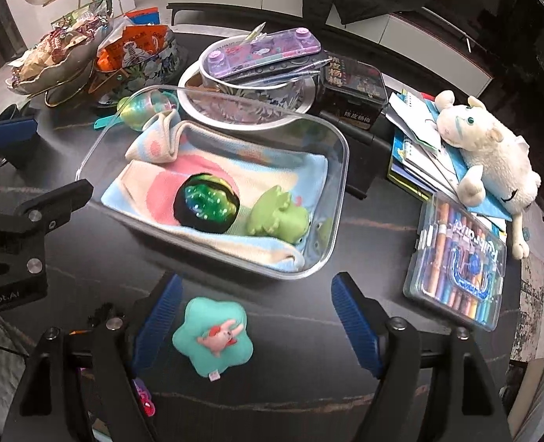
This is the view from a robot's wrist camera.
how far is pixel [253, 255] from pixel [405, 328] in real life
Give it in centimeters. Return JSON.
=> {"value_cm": 14.6}
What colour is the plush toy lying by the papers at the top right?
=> The plush toy is white.
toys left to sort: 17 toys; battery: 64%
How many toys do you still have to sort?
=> 17 toys.
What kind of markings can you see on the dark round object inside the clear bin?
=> It has shiny green patches with touches of red and yellow on a black surface.
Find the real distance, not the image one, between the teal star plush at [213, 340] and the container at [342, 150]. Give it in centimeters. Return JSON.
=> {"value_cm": 20.6}
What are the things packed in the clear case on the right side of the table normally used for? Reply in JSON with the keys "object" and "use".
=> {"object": "coloured markers", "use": "drawing and colouring"}
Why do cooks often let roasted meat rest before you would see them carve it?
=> Resting lets the juices settle back into the meat, so less runs out when it is cut.
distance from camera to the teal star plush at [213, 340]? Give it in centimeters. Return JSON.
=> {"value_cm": 18.8}
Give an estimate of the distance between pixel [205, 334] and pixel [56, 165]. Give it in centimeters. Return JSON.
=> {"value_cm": 35.6}
